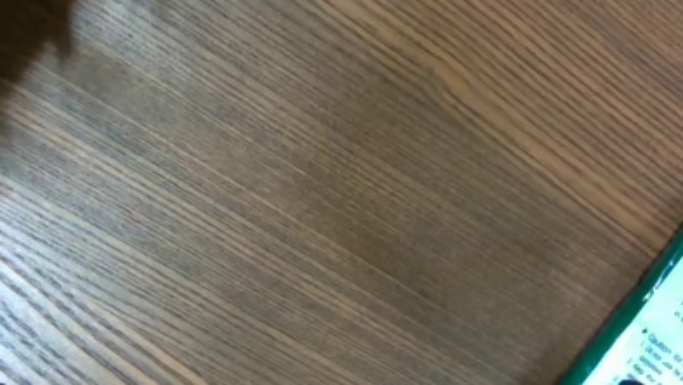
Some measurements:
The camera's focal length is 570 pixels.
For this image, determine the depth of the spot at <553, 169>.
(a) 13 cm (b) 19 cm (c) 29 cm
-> (b)
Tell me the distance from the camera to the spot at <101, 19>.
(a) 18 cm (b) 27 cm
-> (a)
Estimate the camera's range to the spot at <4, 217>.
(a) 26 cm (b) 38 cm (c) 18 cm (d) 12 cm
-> (c)
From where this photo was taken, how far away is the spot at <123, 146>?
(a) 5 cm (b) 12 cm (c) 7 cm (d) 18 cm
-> (d)
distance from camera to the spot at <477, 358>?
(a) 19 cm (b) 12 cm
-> (a)
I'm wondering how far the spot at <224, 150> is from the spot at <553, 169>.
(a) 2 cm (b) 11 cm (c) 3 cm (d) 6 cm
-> (b)
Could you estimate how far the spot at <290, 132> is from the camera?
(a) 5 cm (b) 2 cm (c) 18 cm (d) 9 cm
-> (c)
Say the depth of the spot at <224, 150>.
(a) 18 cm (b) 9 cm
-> (a)
